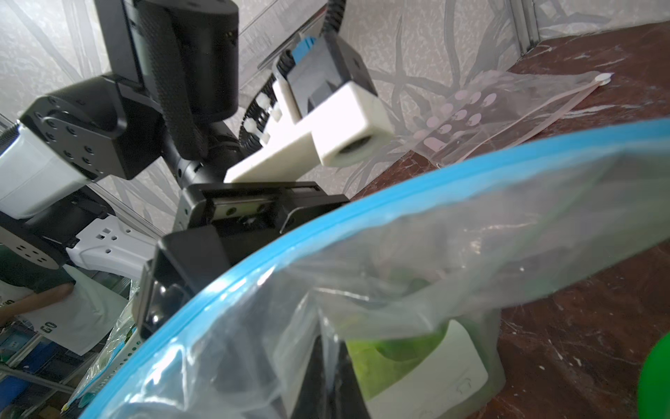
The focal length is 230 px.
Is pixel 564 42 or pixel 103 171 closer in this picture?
pixel 103 171

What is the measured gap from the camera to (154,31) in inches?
4.69

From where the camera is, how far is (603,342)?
0.19 meters

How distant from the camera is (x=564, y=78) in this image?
39.9cm

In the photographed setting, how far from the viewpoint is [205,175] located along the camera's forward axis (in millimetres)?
157

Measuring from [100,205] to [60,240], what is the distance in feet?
0.20

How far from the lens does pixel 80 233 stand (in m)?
0.30

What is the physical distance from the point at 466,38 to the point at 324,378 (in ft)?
2.42

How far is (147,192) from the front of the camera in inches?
23.66

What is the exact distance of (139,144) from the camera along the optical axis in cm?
17.7

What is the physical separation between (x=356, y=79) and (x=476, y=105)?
500 mm

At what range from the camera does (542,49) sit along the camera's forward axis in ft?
1.64

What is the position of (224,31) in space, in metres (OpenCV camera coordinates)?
(-0.057, -0.094, 0.131)

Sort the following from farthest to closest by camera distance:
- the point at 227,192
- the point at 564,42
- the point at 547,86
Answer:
1. the point at 564,42
2. the point at 547,86
3. the point at 227,192

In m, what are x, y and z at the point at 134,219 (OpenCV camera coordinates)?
(-0.506, 0.020, 0.618)

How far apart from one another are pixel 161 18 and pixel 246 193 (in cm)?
9.0
